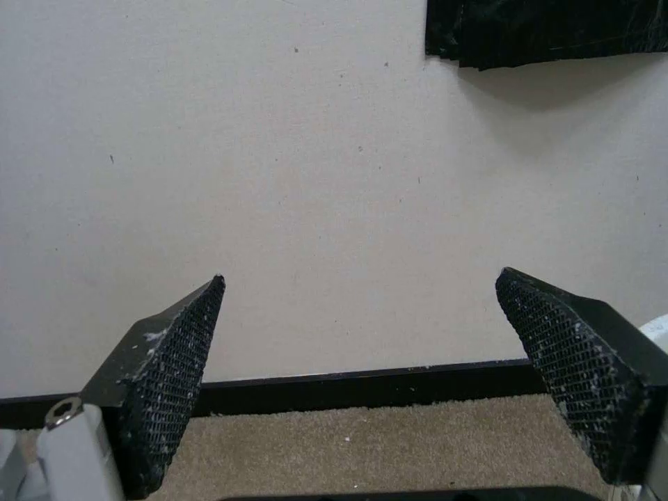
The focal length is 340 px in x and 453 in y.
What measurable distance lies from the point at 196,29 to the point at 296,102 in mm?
133

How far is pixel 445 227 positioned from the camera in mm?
477

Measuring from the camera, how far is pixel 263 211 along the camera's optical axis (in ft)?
1.569

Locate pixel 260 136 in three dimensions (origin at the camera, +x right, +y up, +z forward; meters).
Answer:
(-0.096, 0.115, 0.444)

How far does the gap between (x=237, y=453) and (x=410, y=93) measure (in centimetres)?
47.1

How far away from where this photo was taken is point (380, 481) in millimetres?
477

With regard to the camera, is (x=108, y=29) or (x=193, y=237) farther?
(x=193, y=237)

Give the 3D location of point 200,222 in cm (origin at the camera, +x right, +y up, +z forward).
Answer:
(-19.2, 3.3, 48.5)

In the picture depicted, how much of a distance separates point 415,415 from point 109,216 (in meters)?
0.517

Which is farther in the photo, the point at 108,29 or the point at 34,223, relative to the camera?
the point at 34,223

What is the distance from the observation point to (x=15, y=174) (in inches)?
18.51

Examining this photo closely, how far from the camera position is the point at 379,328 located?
534 millimetres

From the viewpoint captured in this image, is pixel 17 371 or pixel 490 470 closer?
pixel 490 470

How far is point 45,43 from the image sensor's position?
1.359 ft

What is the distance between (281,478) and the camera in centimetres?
49.5

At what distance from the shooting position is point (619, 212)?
460 millimetres

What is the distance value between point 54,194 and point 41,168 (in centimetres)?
3.0

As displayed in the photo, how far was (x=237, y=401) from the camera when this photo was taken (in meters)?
0.577

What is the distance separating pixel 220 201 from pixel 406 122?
0.863 feet

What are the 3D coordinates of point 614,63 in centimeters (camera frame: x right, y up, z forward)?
(33.3, 16.9, 39.9)

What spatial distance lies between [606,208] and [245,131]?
49.3 centimetres
